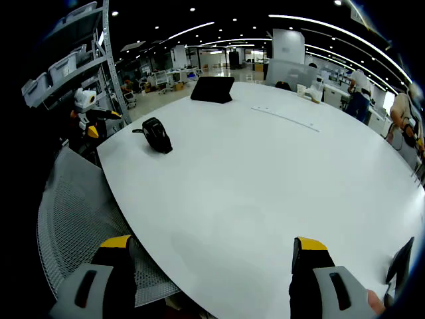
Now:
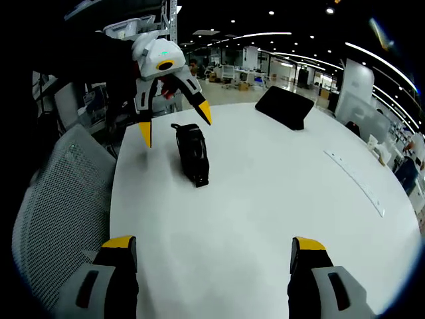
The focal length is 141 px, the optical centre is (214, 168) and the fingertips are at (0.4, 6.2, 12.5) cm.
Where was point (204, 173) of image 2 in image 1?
[168, 144]
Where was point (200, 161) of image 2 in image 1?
[163, 138]
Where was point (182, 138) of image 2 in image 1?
[147, 127]
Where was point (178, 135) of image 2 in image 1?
[144, 127]
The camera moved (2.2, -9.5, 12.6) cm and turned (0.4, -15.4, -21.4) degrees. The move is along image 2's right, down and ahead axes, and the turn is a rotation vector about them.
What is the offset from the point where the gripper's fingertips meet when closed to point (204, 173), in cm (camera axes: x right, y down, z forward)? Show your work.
Match in image 1: (168, 144)
Lens distortion: too large to triangulate
Estimated depth ≈ 24.9 cm
Right of the camera = (x − centre x) × depth / focal length = (204 − 214) × 24.9 / 141 = -1.8 cm
Down from the camera = (y − centre y) × depth / focal length = (173 − 168) × 24.9 / 141 = 0.9 cm
Offset = (right, down, depth) − fingertips = (-1.8, 0.9, 24.9) − (0.4, 6.2, 12.5) = (-2.2, -5.3, 12.4) cm
Between the fingers? no
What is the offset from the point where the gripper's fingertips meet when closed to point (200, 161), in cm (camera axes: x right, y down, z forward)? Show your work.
Match in image 1: (163, 138)
Lens distortion: too large to triangulate
Estimated depth ≈ 24.3 cm
Right of the camera = (x − centre x) × depth / focal length = (200 − 214) × 24.3 / 141 = -2.4 cm
Down from the camera = (y − centre y) × depth / focal length = (161 − 168) × 24.3 / 141 = -1.2 cm
Offset = (right, down, depth) − fingertips = (-2.4, -1.2, 24.3) − (0.4, 6.2, 12.5) = (-2.8, -7.4, 11.8) cm
Between the fingers? no
